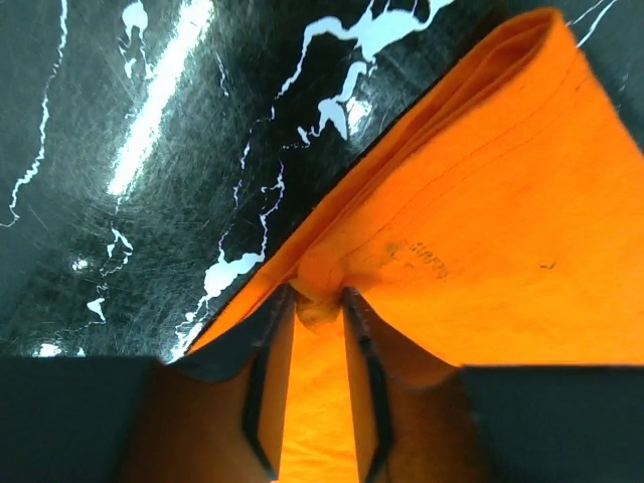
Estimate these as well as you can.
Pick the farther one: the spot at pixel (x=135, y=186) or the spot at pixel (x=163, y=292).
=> The spot at pixel (x=163, y=292) is farther.
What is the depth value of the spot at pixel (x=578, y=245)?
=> 14.8 cm.
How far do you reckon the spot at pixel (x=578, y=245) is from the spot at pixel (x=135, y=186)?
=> Roughly 15.9 cm.
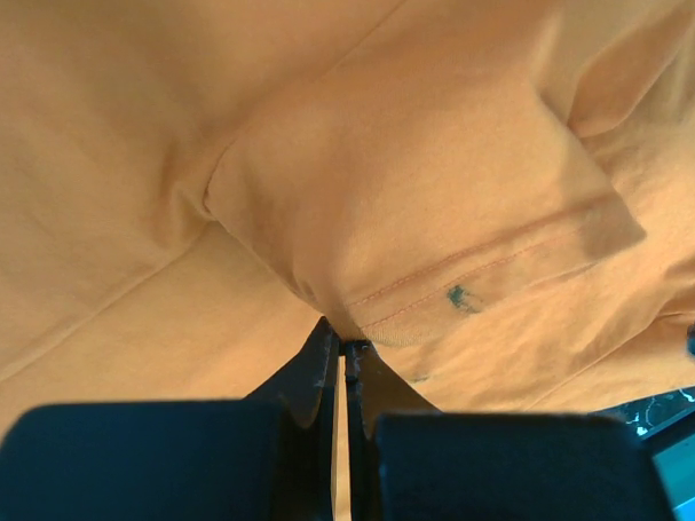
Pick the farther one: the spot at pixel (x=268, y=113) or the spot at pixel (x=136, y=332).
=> The spot at pixel (x=136, y=332) is farther.
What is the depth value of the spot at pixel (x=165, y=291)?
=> 16.0 cm.
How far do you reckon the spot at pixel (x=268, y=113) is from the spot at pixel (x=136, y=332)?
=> Roughly 9.6 cm.
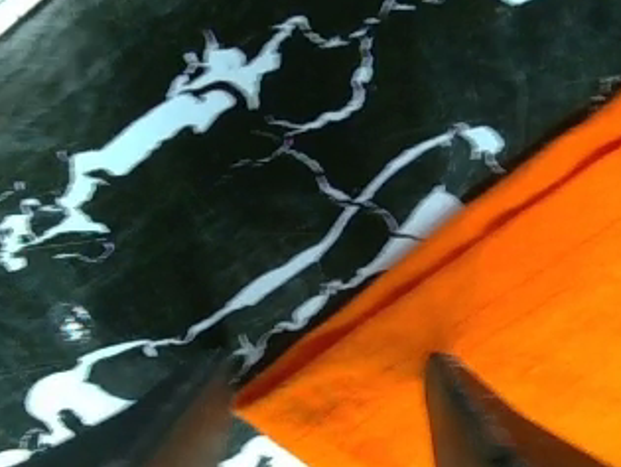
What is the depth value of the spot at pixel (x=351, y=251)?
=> 14.3 cm.
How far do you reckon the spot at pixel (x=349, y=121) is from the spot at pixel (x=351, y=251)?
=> Roughly 2.5 cm.
